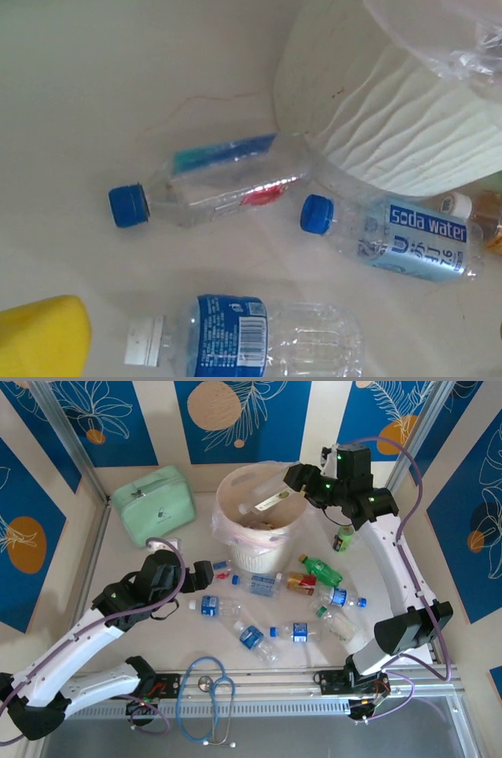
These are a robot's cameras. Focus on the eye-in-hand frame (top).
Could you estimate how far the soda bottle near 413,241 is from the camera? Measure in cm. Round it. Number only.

34

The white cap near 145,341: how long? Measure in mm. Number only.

28

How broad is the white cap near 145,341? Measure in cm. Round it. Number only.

2

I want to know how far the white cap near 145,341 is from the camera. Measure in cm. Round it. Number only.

26

